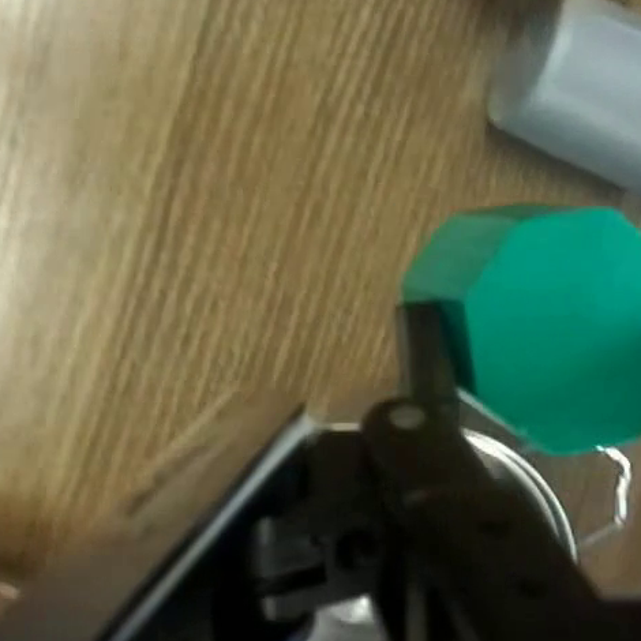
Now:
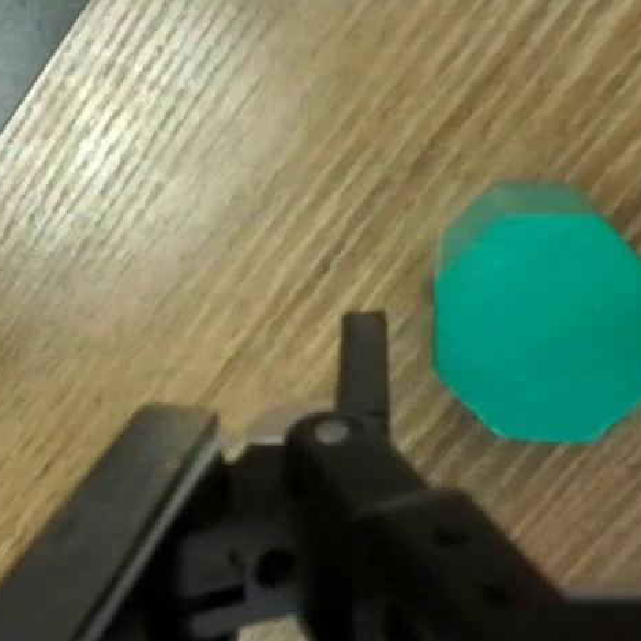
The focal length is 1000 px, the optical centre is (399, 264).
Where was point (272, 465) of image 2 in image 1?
on the gripper
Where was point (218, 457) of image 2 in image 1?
on the gripper
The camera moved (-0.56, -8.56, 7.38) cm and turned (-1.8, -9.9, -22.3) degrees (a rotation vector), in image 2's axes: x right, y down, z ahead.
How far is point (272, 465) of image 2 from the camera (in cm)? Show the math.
Same point in image 1: it moves with the camera, so can't triangulate
Depth ≈ 12.4 cm
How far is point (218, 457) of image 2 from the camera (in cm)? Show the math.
Same point in image 1: it moves with the camera, so can't triangulate
Depth ≈ 11.7 cm
